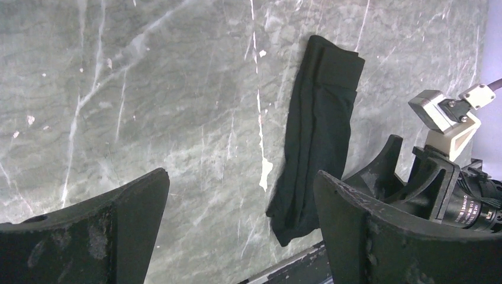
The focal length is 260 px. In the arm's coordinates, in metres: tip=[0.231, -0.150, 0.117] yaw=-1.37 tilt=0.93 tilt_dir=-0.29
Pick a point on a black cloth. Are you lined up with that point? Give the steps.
Black cloth: at (323, 97)
Spot straight below the gripper: (182, 151)
Offset right in the picture ≈ 0.156 m
Offset up in the picture ≈ 0.056 m
Picture right, in the arm's axes = (cos(yaw), sin(yaw)) = (cos(-1.37), sin(-1.37)) = (0.199, -0.980)
Picture up, in the arm's axes = (-sin(yaw), cos(yaw)) = (0.980, 0.199)
Move = offset right * picture right + offset up * picture up = 0.156 * (0.199, -0.980) + 0.056 * (0.980, 0.199) = (0.086, -0.142) m
Goal = tip + move = (0.231, -0.150) + (0.086, -0.142) = (0.317, -0.292) m
Length of the move = sqrt(0.086^2 + (-0.142)^2) = 0.166 m
Lined up (within 0.02 m)? 0.166 >= 0.02, so no
